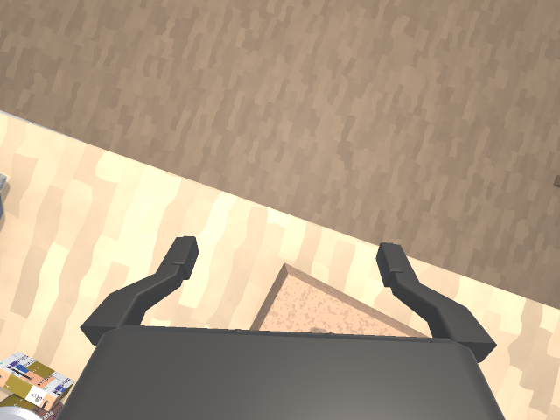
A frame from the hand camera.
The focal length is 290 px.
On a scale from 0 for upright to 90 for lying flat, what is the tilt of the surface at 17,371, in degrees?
1
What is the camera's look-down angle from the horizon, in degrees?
87
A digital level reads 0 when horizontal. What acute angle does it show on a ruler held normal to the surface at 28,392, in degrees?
90
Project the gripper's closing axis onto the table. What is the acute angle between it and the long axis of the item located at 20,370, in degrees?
29
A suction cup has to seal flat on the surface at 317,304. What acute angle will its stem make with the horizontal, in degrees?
90
